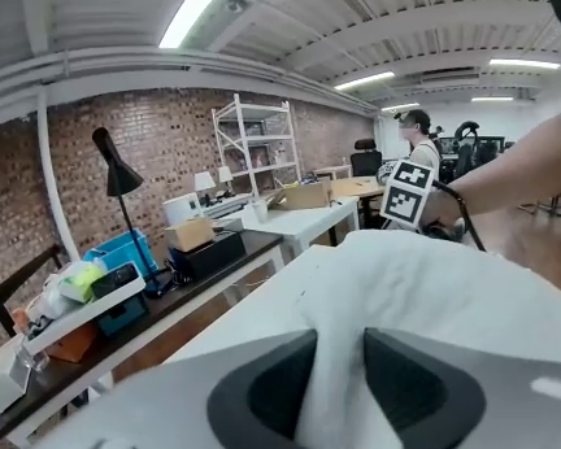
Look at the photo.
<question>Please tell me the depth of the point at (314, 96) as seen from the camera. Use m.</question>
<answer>4.097m</answer>
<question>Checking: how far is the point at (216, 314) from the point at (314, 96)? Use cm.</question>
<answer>462.2cm</answer>
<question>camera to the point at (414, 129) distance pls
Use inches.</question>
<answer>46.3in</answer>
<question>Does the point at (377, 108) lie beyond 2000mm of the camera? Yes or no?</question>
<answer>yes</answer>
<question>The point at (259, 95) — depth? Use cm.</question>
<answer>326.3cm</answer>
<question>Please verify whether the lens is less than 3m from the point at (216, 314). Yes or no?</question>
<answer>yes</answer>
